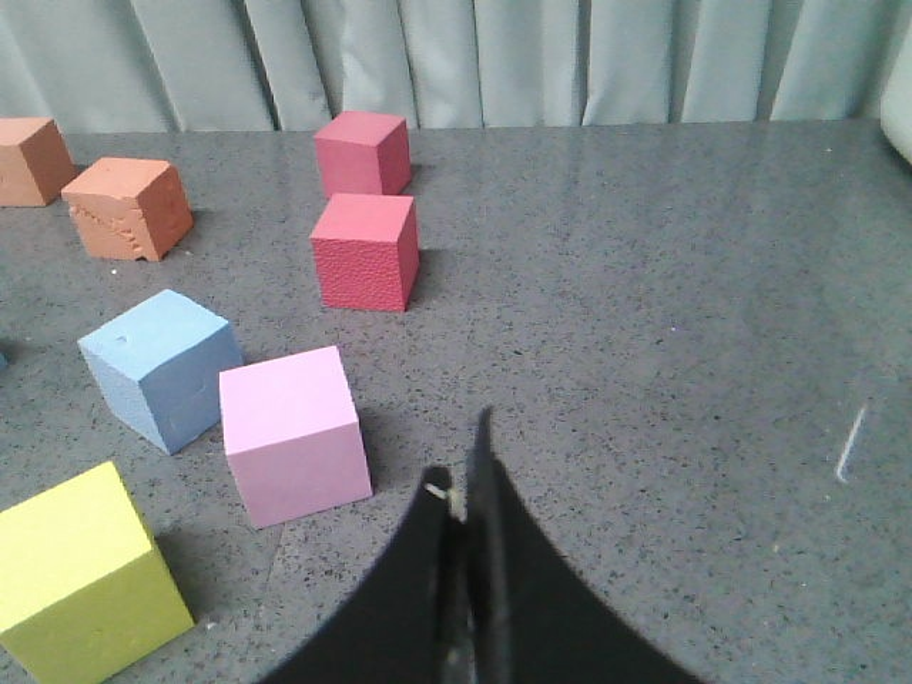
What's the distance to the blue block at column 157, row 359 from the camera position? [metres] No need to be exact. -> About 0.38 m from the camera.
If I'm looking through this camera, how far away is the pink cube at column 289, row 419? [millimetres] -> Estimated at 340 mm.
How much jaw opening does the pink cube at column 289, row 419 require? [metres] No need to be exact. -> The pink cube at column 289, row 419: about 0.06 m.
